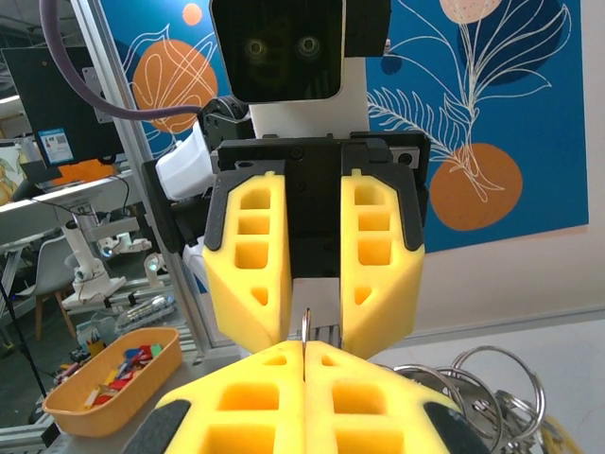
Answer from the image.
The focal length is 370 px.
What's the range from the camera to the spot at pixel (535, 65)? about 60.4 centimeters
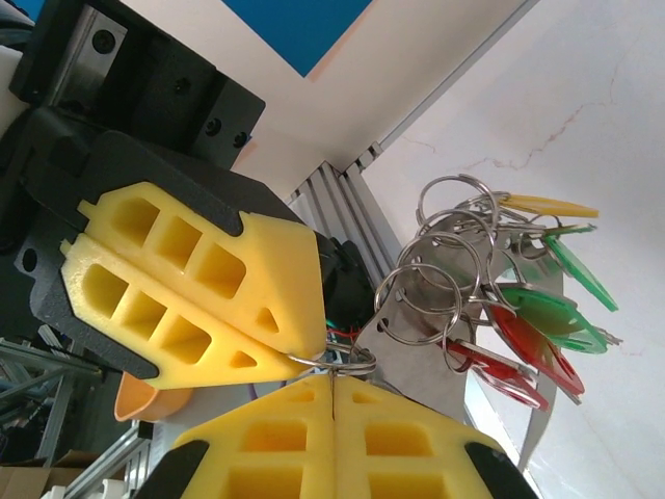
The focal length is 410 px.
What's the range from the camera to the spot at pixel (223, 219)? about 9.0 centimeters
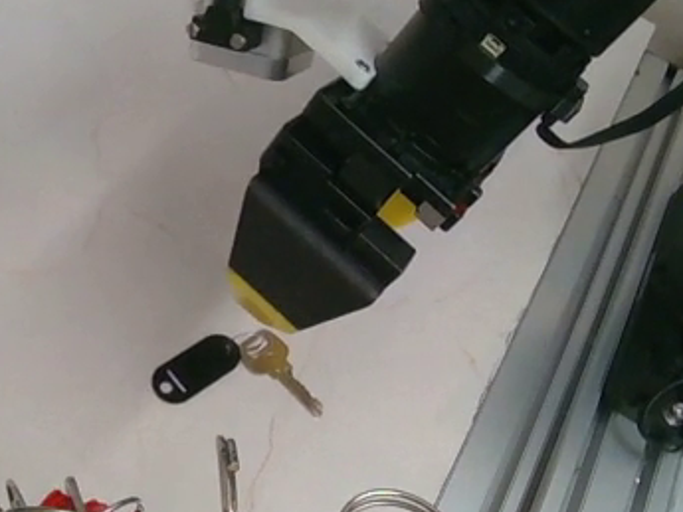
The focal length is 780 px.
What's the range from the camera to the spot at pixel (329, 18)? about 27.7 centimeters
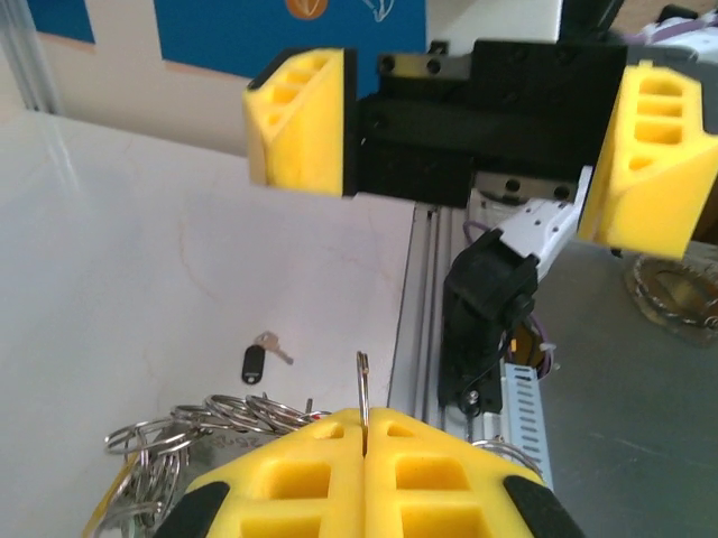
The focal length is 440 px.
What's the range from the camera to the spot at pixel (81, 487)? about 37.2 centimeters
